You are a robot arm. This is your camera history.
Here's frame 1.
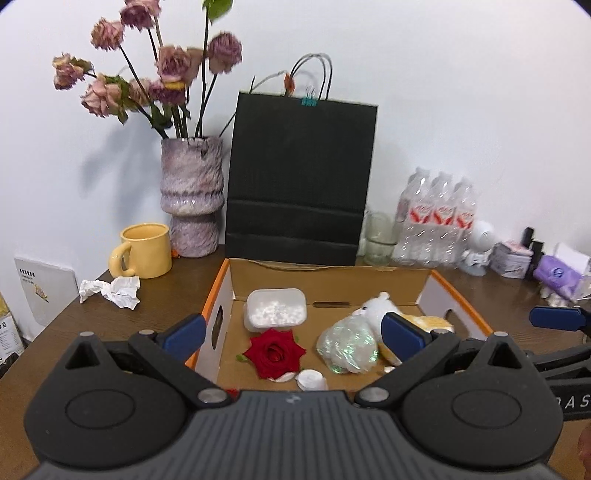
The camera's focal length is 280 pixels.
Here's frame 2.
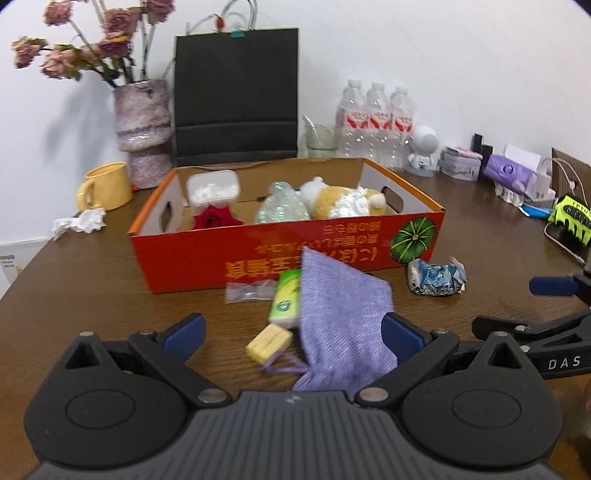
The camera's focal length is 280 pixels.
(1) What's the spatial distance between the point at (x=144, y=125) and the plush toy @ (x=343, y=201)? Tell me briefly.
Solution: That's roughly 44.3 cm.
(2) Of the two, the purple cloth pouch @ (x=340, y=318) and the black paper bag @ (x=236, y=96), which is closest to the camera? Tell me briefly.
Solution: Looks like the purple cloth pouch.
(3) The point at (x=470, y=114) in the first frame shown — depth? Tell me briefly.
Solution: That's 51.9 cm.
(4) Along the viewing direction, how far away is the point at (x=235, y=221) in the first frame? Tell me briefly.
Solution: Roughly 50.8 cm.
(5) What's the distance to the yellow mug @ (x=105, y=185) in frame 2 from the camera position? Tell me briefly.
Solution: Close to 43.0 cm.
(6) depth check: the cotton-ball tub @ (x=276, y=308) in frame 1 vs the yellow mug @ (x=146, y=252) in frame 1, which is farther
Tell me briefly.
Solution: I'd go with the yellow mug.
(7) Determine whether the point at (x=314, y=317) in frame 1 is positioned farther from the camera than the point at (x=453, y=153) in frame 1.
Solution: No.
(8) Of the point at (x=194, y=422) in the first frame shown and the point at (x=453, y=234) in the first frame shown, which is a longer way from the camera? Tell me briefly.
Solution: It's the point at (x=453, y=234) in the first frame shown.
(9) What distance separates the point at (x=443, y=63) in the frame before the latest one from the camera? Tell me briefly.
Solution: Its depth is about 47.6 cm.
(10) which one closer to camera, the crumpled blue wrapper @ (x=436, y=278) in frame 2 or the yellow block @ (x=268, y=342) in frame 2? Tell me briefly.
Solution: The nearer one is the yellow block.
